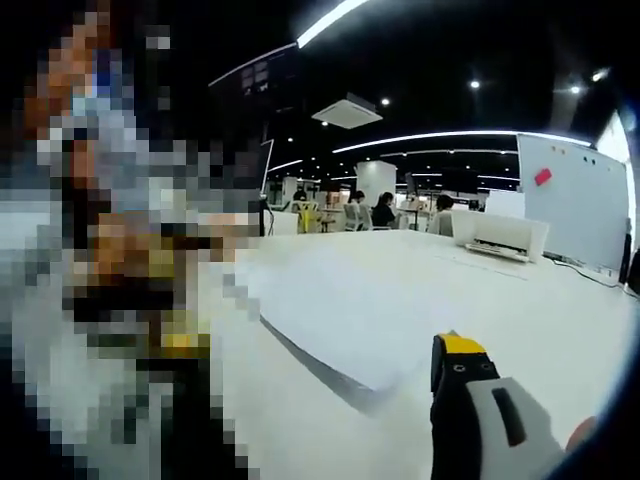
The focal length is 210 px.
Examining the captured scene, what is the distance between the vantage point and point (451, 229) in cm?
217.6

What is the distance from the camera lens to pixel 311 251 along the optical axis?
0.528 meters

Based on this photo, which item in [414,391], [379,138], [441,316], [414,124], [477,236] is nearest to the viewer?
[414,391]

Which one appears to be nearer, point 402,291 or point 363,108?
point 402,291

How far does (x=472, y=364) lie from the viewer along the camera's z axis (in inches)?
2.47

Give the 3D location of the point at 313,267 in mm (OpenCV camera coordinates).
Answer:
(-14, 46, 394)

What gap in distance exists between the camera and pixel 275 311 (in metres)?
0.218

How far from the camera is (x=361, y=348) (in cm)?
16.0

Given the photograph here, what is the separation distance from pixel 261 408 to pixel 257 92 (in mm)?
1057

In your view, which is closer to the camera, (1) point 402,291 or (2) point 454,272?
(1) point 402,291

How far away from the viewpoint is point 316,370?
0.438 ft

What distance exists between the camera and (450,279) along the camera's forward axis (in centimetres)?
33.7

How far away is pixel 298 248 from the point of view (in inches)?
21.69

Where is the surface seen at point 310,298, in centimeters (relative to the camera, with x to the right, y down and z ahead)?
(-1.3, 7.0, 25.9)

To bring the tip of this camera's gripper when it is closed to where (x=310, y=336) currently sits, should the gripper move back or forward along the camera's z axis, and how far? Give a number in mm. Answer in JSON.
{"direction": "forward", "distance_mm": 49}

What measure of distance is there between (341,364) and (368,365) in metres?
0.021

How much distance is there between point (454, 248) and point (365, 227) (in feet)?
9.493

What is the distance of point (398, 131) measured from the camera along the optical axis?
13.446 ft

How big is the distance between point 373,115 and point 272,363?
152.64 inches

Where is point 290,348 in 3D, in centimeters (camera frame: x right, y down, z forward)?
(-2.5, 8.8, 15.8)

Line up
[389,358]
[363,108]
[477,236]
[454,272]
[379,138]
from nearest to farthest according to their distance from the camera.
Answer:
[389,358]
[454,272]
[477,236]
[363,108]
[379,138]

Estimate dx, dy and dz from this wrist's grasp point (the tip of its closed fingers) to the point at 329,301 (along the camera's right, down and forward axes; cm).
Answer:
(-0.1, 1.7, 12.5)

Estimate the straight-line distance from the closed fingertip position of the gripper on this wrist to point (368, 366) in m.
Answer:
0.047

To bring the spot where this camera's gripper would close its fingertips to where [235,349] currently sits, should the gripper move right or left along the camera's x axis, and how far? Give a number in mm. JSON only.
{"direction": "left", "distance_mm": 81}

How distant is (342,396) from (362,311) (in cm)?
12.7

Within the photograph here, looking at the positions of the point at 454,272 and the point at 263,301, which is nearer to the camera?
the point at 263,301

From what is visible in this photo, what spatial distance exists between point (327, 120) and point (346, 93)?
841mm
